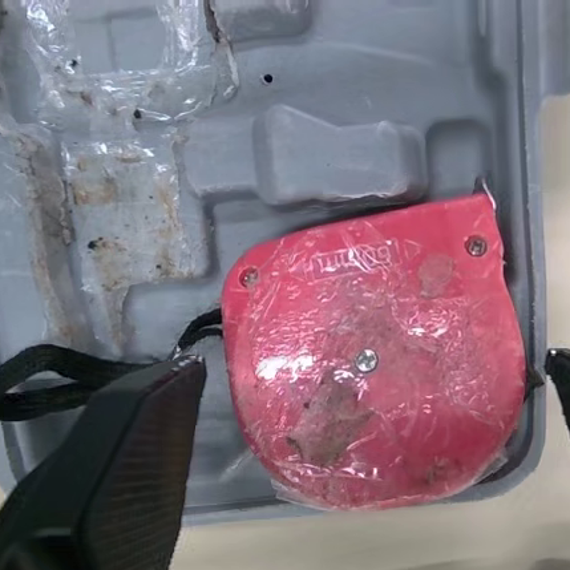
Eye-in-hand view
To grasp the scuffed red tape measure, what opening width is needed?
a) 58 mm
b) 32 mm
a
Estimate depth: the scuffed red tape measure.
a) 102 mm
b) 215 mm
a
